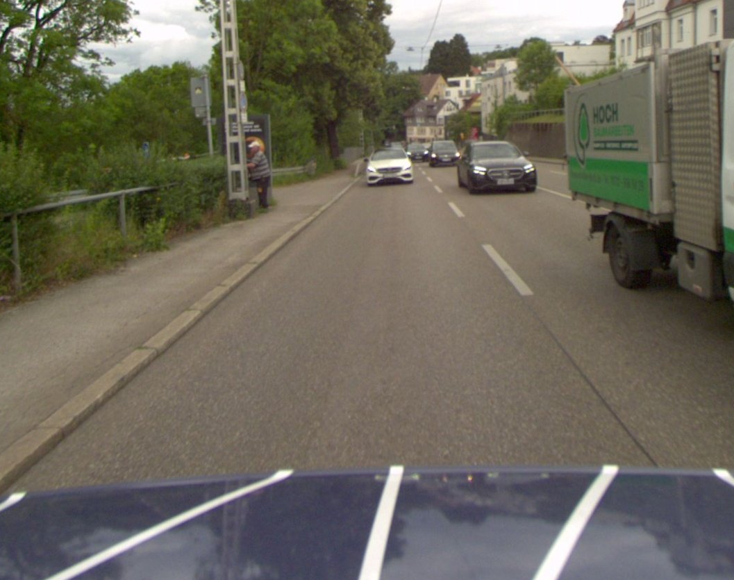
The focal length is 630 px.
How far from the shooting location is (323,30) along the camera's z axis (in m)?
29.9

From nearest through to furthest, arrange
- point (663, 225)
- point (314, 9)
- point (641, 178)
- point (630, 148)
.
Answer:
point (663, 225), point (641, 178), point (630, 148), point (314, 9)

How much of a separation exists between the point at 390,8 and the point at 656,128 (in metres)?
36.5

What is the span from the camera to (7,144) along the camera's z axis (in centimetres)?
2720

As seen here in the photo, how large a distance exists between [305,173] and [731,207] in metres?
27.0

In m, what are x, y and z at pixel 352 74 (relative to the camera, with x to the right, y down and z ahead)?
(-0.82, -12.50, 35.47)

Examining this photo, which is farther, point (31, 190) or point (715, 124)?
point (31, 190)

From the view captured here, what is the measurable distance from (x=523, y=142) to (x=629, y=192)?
56.1m

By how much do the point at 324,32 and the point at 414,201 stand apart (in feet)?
53.9

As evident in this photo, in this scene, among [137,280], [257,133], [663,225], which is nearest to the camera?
[663,225]

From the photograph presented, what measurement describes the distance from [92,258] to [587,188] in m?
6.12

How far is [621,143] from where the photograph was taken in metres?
5.82

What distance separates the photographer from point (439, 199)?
17.2 meters

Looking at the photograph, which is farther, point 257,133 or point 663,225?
point 257,133

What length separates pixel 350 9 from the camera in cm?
3784

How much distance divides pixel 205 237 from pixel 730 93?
9.44 meters

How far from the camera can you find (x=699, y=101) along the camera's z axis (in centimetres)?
435

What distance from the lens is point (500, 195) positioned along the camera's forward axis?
1733cm

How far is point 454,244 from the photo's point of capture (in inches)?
393

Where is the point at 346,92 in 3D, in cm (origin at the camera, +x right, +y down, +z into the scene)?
(-115, -1138, 3553)

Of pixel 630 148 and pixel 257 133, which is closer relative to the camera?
pixel 630 148

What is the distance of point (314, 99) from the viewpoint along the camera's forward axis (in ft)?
111

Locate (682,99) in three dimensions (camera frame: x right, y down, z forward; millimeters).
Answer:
(2503, -1471, 4675)
